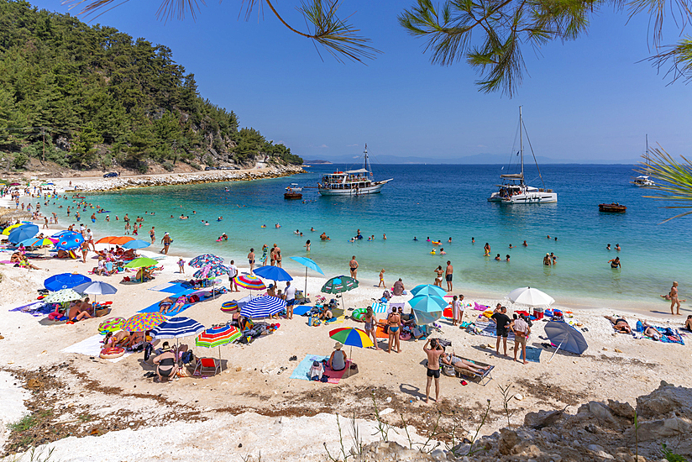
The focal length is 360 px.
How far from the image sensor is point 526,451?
303 cm

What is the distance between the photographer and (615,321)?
11.1m

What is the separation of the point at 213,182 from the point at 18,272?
222 feet

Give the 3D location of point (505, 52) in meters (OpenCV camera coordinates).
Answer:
(2.29, -2.55, 4.81)

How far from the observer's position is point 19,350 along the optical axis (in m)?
9.70

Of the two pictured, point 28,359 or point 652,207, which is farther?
point 652,207

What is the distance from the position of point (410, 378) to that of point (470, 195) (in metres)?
66.2

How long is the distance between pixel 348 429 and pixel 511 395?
12.4ft

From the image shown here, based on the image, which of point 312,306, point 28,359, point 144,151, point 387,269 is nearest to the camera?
point 28,359

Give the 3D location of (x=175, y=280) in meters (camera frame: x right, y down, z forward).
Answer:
(-7.19, 2.09, 15.98)

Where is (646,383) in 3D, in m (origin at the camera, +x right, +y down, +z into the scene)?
(6.88, 3.48, 7.76)

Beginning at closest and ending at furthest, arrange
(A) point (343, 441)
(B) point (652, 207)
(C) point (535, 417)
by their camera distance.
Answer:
(C) point (535, 417)
(A) point (343, 441)
(B) point (652, 207)

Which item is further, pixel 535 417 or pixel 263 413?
pixel 263 413

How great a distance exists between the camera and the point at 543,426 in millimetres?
4383

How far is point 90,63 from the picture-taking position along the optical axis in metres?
83.2

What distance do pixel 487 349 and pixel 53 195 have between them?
172ft

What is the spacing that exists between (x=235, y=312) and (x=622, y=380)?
10.9 metres

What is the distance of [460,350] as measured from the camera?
978cm

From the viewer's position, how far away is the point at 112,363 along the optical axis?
9.21m

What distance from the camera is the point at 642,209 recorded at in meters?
44.5

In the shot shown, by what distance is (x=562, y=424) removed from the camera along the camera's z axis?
417 cm

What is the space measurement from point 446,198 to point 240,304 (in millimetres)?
56653

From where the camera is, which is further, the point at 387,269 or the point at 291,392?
the point at 387,269
